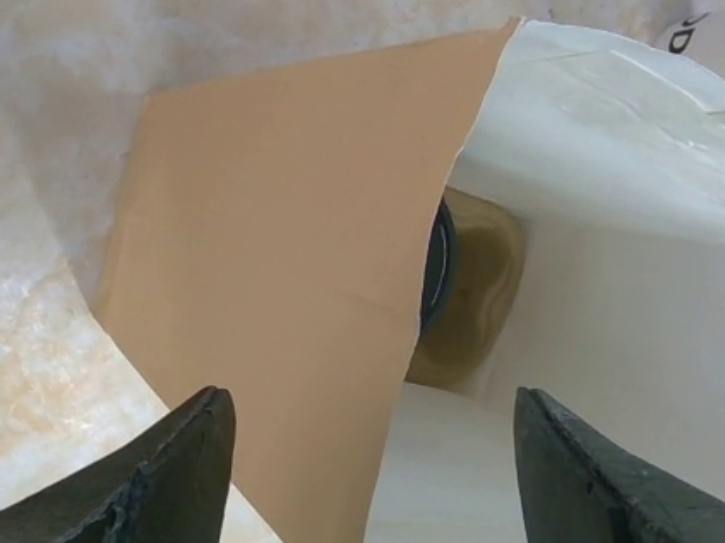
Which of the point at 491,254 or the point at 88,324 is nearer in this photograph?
the point at 88,324

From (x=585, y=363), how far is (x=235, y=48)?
23.5 cm

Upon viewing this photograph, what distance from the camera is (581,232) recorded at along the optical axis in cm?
37.4

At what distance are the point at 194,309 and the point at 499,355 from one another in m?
0.23

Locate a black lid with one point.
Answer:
(436, 266)

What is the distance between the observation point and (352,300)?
15.7cm

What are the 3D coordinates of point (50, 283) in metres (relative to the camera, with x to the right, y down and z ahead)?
(-0.149, 0.006, 0.354)

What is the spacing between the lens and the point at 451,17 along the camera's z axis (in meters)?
0.44

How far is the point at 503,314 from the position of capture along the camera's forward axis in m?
0.42

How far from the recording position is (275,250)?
196 mm

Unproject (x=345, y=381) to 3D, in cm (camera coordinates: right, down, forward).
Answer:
(-0.3, 2.3, 15.1)

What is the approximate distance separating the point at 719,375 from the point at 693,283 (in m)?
0.04

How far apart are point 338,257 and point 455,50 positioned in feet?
0.16

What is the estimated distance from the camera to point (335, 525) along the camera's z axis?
143mm

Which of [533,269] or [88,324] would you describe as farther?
[533,269]

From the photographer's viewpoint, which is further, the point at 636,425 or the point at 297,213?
the point at 636,425

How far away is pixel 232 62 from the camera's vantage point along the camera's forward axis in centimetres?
38.0

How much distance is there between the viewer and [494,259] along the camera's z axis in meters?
0.42
